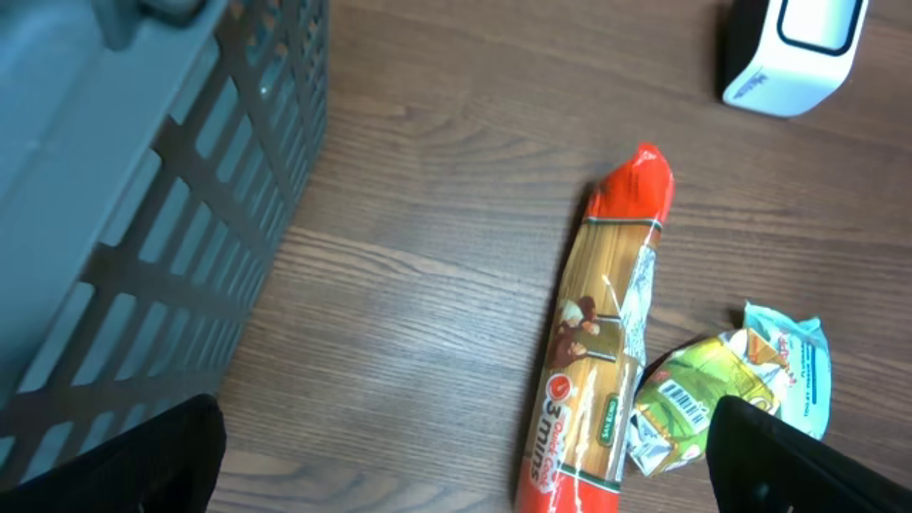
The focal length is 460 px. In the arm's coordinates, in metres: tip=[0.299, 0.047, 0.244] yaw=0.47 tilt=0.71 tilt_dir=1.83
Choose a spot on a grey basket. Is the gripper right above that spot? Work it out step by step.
Grey basket: at (147, 211)
Going straight down, the gripper lands at: (396, 384)
Error right in the image ≈ -0.080 m
Error up in the image ≈ 0.052 m
Image right, in the arm's axes = (cos(yaw), sin(yaw)) = (cos(0.47), sin(0.47)) = (0.892, 0.453)
Image up, in the arm's axes = (-sin(yaw), cos(yaw)) = (-0.453, 0.892)
Move = error right · image right + error up · image up = -0.080 · (0.892, 0.453) + 0.052 · (-0.453, 0.892) = (-0.095, 0.010) m
Goal = tip + move = (0.299, 0.047) + (-0.095, 0.010) = (0.204, 0.057) m
Distance to move = √((-0.095)² + 0.010²) = 0.096 m
Lined up (within 0.02 m)? 0.096 ≥ 0.02, so no
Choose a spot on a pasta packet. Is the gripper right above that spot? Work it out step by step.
Pasta packet: at (572, 472)
Going straight down, the gripper lands at: (396, 384)
Error right in the image ≈ 0.107 m
Error up in the image ≈ -0.051 m
Image right, in the arm's axes = (cos(yaw), sin(yaw)) = (cos(0.47), sin(0.47)) = (0.892, 0.453)
Image up, in the arm's axes = (-sin(yaw), cos(yaw)) = (-0.453, 0.892)
Move = error right · image right + error up · image up = 0.107 · (0.892, 0.453) + (-0.051) · (-0.453, 0.892) = (0.119, 0.003) m
Goal = tip + move = (0.299, 0.047) + (0.119, 0.003) = (0.418, 0.050) m
Distance to move = √(0.119² + 0.003²) = 0.119 m
Lined up (within 0.02 m)? 0.119 ≥ 0.02, so no
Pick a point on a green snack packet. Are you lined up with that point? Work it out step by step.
Green snack packet: at (761, 364)
Going straight down, the gripper lands at: (396, 384)
Error right in the image ≈ 0.260 m
Error up in the image ≈ 0.015 m
Image right, in the arm's axes = (cos(yaw), sin(yaw)) = (cos(0.47), sin(0.47)) = (0.892, 0.453)
Image up, in the arm's axes = (-sin(yaw), cos(yaw)) = (-0.453, 0.892)
Move = error right · image right + error up · image up = 0.260 · (0.892, 0.453) + 0.015 · (-0.453, 0.892) = (0.225, 0.131) m
Goal = tip + move = (0.299, 0.047) + (0.225, 0.131) = (0.524, 0.178) m
Distance to move = √(0.225² + 0.131²) = 0.260 m
Lined up (within 0.02 m)? 0.260 ≥ 0.02, so no
